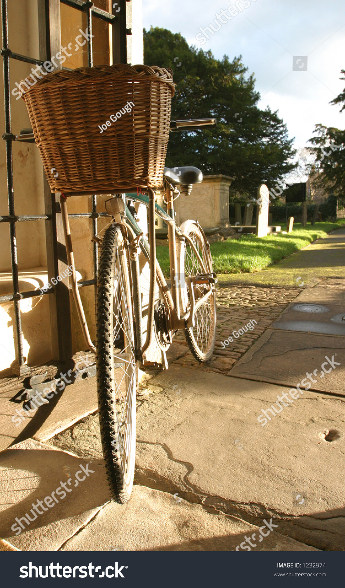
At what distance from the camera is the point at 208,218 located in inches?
492

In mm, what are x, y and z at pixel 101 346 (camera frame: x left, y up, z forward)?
(248, -181, 1515)

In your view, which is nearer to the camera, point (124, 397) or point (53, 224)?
point (124, 397)

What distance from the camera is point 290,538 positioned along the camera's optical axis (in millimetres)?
1484

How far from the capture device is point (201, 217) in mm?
12602

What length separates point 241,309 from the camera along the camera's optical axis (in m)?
4.83

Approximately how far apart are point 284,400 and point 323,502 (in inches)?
35.7

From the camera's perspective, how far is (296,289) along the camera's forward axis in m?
5.88

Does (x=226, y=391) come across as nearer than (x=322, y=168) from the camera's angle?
Yes

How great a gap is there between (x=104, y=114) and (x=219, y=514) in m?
1.48

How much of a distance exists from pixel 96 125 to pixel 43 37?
134 cm

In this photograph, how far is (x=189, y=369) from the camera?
10.1 ft

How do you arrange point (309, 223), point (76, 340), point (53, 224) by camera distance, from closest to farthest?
point (53, 224) < point (76, 340) < point (309, 223)

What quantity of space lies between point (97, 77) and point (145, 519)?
1.54 meters

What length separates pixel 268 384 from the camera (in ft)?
9.07

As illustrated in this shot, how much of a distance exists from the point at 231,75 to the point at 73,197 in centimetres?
2979

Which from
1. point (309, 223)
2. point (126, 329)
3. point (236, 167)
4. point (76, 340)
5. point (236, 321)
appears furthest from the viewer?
point (309, 223)

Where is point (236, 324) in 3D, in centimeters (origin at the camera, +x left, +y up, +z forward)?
(-61, -29, 420)

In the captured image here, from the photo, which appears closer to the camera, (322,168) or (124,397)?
(124,397)

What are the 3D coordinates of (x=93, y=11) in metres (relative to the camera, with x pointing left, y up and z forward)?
(0.48, 1.73, 2.66)

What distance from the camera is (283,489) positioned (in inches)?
68.4

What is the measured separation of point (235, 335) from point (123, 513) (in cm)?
239

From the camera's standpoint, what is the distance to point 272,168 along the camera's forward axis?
92.2ft
